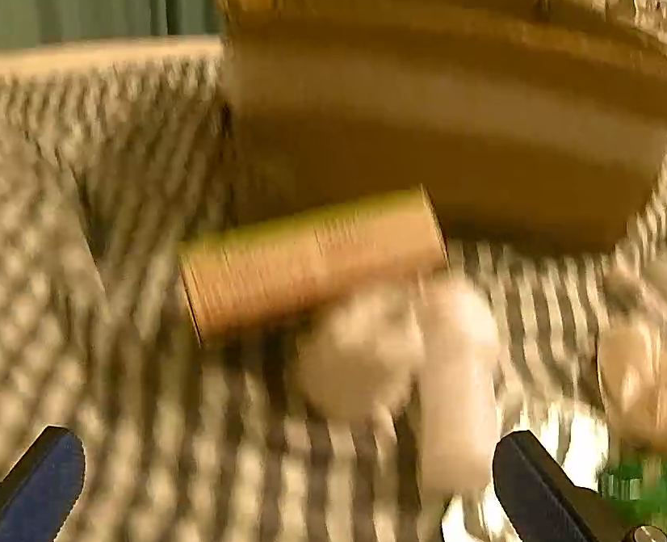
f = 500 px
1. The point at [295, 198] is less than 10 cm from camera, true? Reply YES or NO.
NO
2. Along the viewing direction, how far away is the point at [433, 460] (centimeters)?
approximately 17 cm
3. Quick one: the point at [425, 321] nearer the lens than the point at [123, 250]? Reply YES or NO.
YES
